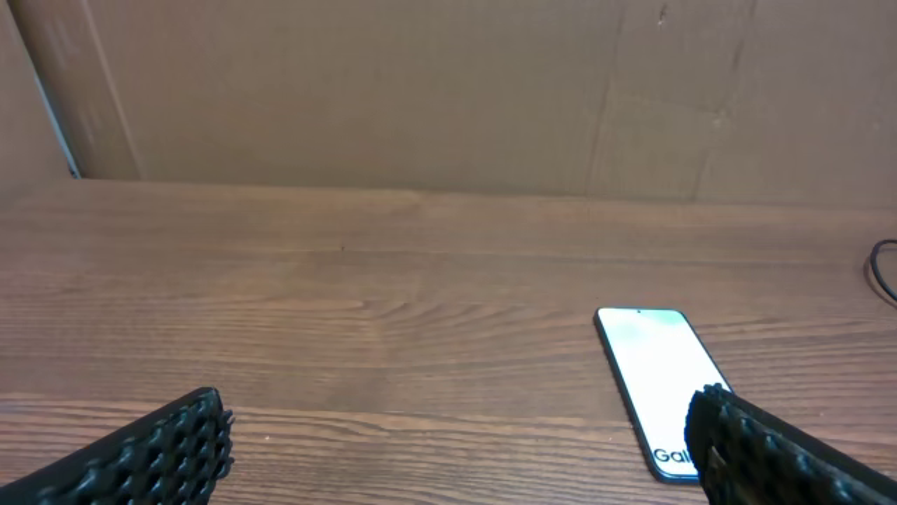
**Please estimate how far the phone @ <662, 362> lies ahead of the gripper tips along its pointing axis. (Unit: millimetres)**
The phone @ <662, 362> lies ahead of the gripper tips, along the gripper axis, by 194 mm.

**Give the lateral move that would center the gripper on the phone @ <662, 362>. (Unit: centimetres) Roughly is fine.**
To line the gripper up with the phone @ <662, 362>, it needs to move 16 cm to the right.

